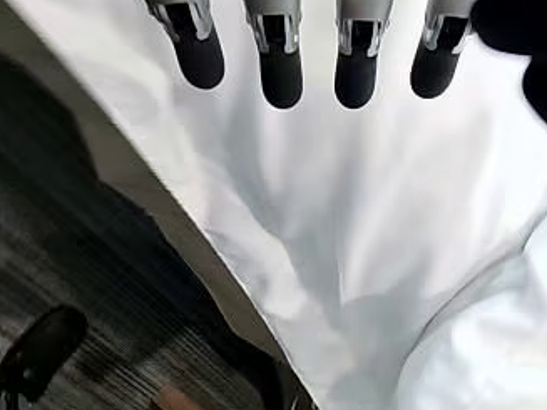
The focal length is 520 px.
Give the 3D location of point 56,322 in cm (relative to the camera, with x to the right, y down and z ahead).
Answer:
(-30.3, 16.7, 80.5)

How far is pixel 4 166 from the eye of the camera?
2.491 feet

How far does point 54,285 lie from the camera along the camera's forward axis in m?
0.825

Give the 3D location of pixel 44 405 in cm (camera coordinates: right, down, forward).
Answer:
(-34.1, 30.6, 86.2)

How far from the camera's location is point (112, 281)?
2.809 ft

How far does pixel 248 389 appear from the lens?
1012 mm

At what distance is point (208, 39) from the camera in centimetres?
15.8

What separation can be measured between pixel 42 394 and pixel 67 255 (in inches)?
7.70

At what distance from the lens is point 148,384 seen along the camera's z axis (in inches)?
36.33

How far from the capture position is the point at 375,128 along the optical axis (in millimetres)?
277

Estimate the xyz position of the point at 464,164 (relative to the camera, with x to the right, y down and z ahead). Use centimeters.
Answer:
(11.2, -2.4, 29.6)

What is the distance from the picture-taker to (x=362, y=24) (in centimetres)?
14.9

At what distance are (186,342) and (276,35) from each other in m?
0.840

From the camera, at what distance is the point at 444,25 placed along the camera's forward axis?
144 mm
